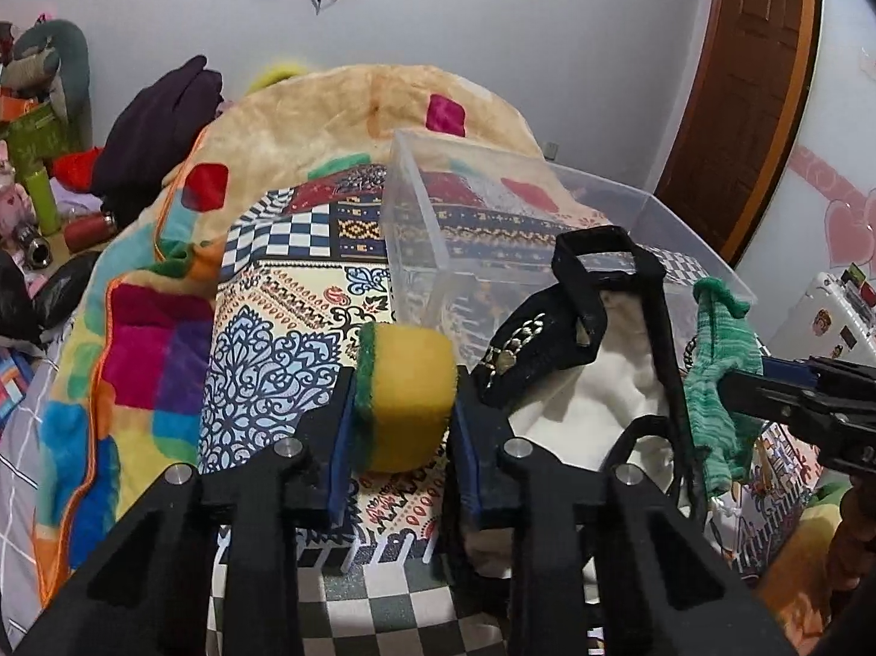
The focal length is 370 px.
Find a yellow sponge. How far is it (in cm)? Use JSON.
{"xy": [405, 389], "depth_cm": 9.9}
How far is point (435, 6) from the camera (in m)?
1.160
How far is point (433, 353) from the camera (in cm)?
10.8
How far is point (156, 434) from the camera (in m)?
0.252
